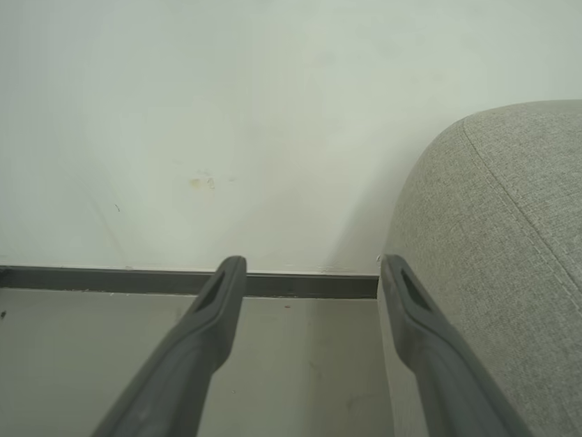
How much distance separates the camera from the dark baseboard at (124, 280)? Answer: Maybe 57.2 cm.
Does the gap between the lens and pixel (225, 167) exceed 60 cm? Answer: No.
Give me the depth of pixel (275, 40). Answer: Depth: 34.9 cm.
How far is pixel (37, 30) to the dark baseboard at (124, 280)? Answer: 34.8 cm or so.
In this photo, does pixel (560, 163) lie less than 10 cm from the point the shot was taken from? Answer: No.
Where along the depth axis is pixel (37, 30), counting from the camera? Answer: That's 37.9 cm.
